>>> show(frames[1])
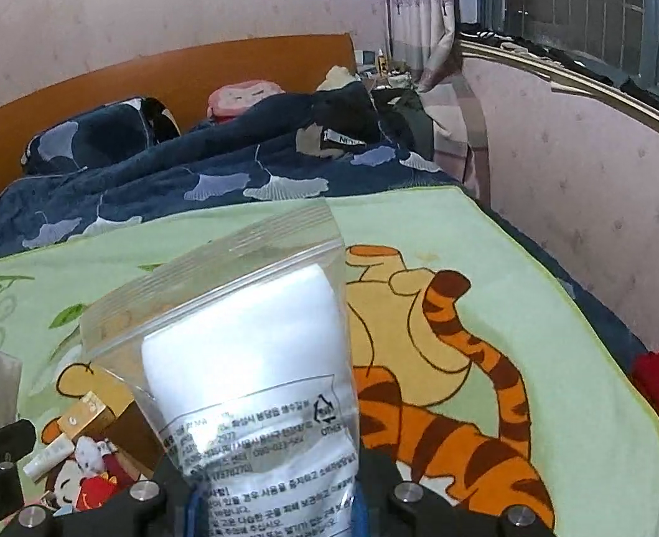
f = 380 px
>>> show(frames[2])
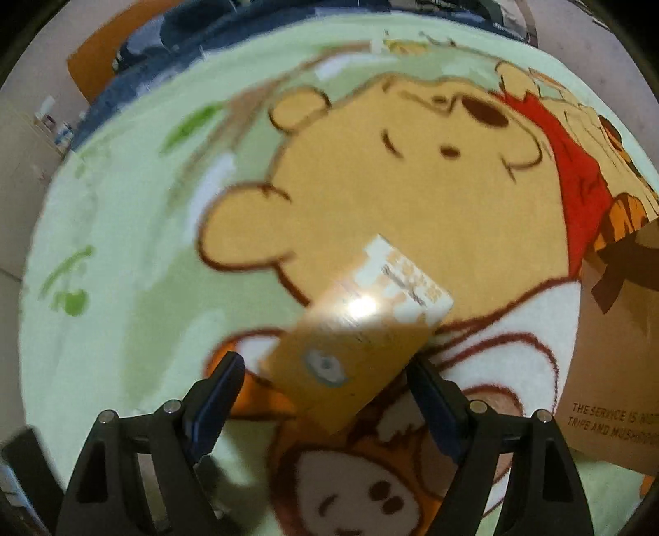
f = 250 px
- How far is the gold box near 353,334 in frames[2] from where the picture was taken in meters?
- Approx. 0.10 m
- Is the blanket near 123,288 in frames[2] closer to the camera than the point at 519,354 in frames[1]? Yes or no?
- Yes
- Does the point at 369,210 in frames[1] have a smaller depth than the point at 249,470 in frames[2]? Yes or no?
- No
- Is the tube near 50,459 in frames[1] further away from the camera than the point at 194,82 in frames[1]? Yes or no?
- No
